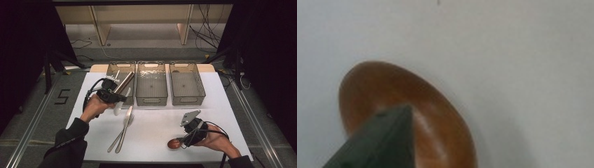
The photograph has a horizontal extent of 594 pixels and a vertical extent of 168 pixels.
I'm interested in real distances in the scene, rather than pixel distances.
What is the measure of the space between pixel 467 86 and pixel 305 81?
7.2 centimetres

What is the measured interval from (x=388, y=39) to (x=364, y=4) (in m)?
0.022

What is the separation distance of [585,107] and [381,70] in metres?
0.092

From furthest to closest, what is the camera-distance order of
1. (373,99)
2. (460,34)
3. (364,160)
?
(460,34)
(373,99)
(364,160)

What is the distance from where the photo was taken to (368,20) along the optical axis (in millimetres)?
172

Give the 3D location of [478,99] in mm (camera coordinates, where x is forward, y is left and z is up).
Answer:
(159, -15, -7)

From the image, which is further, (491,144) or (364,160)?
(491,144)

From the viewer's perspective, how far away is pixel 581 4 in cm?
17.0

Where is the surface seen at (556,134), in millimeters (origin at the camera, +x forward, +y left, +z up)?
(153, -50, -23)

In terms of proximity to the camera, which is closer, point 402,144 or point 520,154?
point 402,144

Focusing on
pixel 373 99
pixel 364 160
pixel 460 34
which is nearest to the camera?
pixel 364 160

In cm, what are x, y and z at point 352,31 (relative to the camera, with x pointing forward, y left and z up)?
(17.1, 4.2, 2.4)

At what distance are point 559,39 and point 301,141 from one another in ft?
0.411

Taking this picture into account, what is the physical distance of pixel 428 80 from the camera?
0.534 ft

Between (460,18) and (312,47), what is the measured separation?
0.228 ft

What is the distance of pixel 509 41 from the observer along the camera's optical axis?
6.54 inches

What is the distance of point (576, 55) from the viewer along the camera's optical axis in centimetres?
16.2

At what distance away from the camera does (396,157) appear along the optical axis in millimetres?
85

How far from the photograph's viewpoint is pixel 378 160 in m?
0.075

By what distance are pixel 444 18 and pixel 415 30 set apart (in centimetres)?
1.5

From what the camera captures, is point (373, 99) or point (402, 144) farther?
point (373, 99)

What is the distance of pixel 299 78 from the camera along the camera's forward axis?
0.166 meters

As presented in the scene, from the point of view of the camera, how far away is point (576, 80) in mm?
159
